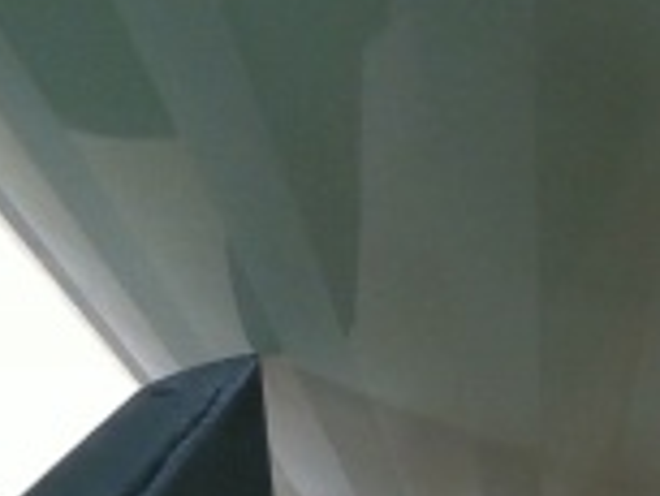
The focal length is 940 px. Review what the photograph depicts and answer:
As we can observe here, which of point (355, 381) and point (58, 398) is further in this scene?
point (58, 398)

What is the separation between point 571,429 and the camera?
10.3 cm

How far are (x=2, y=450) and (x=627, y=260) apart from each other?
12.9 centimetres

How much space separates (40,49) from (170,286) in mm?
25

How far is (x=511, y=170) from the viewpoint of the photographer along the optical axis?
0.065m

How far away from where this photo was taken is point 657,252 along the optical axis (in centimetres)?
7.2

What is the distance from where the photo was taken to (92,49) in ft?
0.225

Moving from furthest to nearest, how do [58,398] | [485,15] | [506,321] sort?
1. [58,398]
2. [506,321]
3. [485,15]

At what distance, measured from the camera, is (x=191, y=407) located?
0.082 metres

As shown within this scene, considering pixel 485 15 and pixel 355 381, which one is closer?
pixel 485 15

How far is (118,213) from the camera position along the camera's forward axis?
0.083 m

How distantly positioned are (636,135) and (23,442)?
0.136 m

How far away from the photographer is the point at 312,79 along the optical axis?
0.063 metres

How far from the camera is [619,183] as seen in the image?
0.210ft

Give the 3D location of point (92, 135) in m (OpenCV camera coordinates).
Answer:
(-0.017, -0.008, 0.076)

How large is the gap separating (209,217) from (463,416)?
0.100 ft

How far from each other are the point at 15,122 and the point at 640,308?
0.168ft

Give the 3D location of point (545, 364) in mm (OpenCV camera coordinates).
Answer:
(19, 10, 81)

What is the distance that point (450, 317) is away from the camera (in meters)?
0.078

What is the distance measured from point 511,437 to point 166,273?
0.125 ft

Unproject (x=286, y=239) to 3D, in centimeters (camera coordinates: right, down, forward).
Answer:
(-0.3, -0.1, 7.7)

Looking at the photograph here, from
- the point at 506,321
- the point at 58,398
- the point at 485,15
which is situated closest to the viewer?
the point at 485,15

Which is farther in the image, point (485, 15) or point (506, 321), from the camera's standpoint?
point (506, 321)
